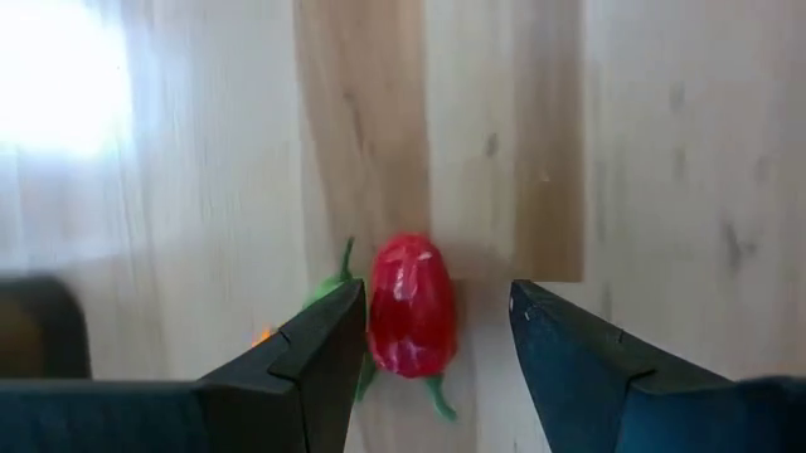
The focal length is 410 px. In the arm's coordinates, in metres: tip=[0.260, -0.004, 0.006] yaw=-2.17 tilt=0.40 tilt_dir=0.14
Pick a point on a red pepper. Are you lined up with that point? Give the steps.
Red pepper: at (412, 308)
Where the gripper would land: (444, 299)
Error right in the picture ≈ -0.008 m
Error up in the picture ≈ -0.002 m
Picture right, in the arm's axes = (cos(yaw), sin(yaw)) = (cos(-2.17), sin(-2.17)) = (-0.564, -0.826)
Picture up, in the arm's axes = (-sin(yaw), cos(yaw)) = (0.826, -0.564)
Move = error right · picture right + error up · picture up = -0.008 · (-0.564, -0.826) + (-0.002) · (0.826, -0.564) = (0.003, 0.008) m
New position = tip + move = (0.260, -0.004) + (0.003, 0.008) = (0.263, 0.004) m
Length of the move = √(0.003² + 0.008²) = 0.009 m
Lined up (within 0.02 m)? 0.009 < 0.02, so yes
